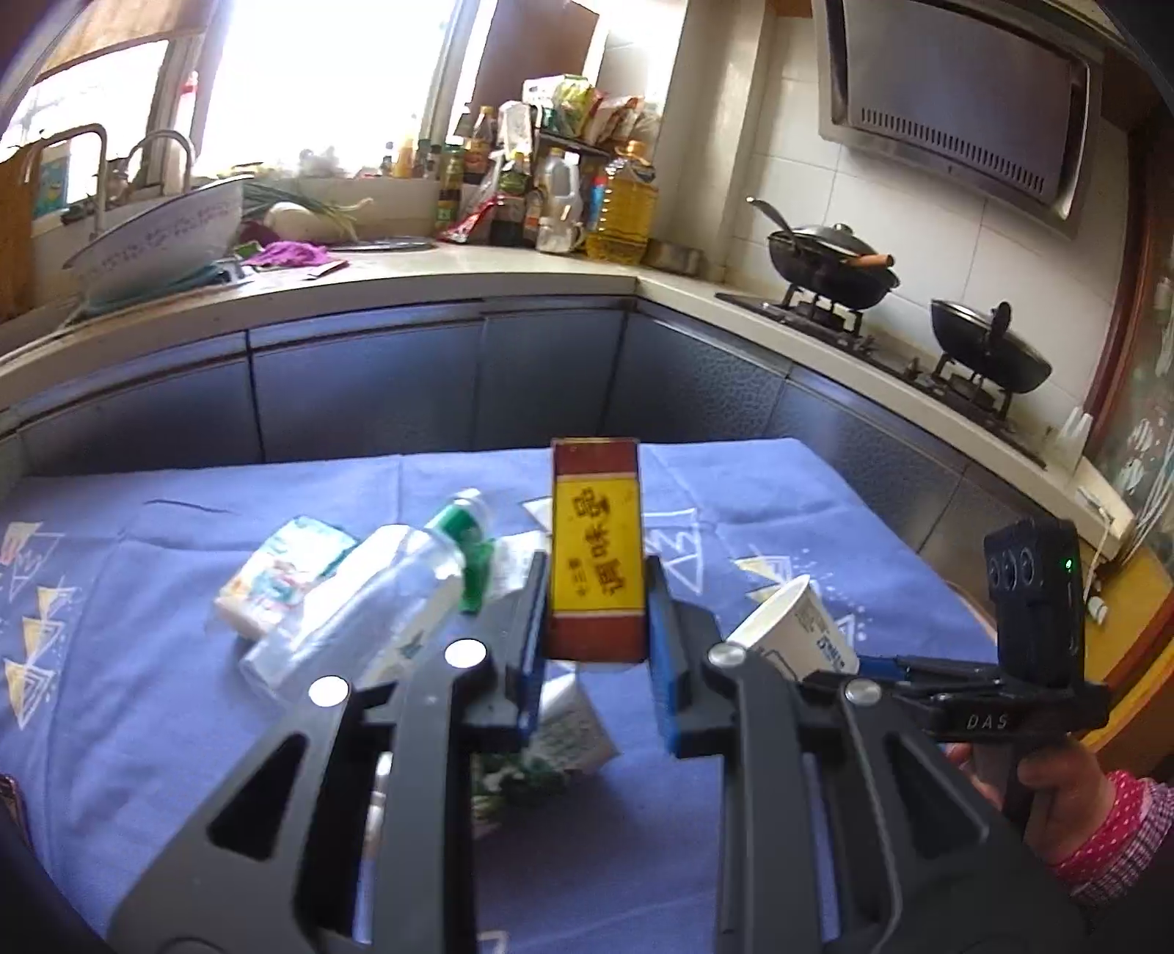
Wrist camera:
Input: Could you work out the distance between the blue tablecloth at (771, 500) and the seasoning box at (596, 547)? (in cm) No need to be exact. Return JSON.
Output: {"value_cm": 37}
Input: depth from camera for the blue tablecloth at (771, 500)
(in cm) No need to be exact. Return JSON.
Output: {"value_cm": 44}
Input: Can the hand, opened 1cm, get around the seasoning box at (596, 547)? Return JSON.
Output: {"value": false}
